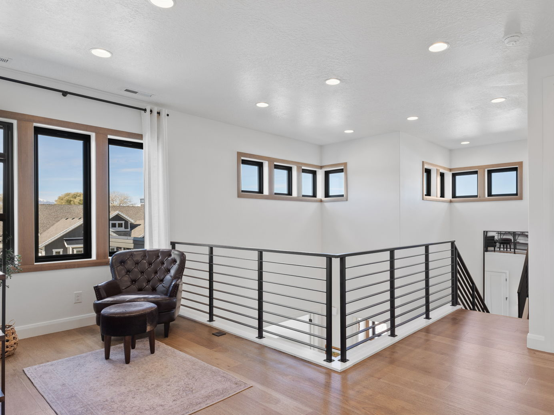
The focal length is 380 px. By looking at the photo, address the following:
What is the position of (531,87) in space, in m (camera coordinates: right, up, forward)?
(2.32, 1.09, 3.30)

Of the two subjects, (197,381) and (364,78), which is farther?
(364,78)

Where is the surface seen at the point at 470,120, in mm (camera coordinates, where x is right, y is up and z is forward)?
(2827, 1270, 5360)

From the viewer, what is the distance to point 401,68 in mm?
3614

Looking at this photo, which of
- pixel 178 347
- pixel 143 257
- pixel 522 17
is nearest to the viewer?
pixel 522 17

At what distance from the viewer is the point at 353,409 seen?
7.69 ft

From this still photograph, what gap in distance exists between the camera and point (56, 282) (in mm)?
4286

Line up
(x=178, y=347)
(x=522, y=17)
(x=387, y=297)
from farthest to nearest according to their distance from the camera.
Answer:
(x=387, y=297)
(x=178, y=347)
(x=522, y=17)

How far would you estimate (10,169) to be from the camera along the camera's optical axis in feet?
13.4

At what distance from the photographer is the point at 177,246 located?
5.30 metres

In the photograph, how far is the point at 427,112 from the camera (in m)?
5.04

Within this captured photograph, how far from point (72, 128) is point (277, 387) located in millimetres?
3545

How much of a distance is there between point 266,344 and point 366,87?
9.52ft

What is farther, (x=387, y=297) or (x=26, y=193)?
(x=387, y=297)

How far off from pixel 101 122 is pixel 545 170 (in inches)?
183

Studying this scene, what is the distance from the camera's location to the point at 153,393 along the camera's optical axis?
270cm

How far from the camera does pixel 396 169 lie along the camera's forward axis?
20.1 ft

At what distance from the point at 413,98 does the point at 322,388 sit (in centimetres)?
345

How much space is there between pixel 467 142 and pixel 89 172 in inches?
245

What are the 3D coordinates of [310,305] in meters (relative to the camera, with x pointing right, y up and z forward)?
(0.62, -1.75, 6.72)

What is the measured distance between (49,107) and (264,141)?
10.1 feet

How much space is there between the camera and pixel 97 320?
3650mm

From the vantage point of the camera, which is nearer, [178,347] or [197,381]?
[197,381]
